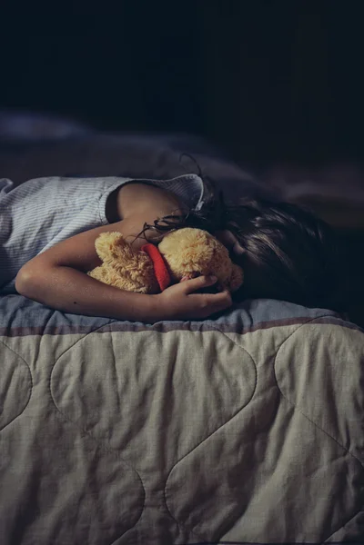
(1) Estimate the camera's range to the yellow teddy bear at (165, 262).
Solution: Approximately 116.6 centimeters.
(2) How long is the yellow teddy bear at (165, 262) from one end to the other?
Solution: My estimate is 21.0 centimeters.
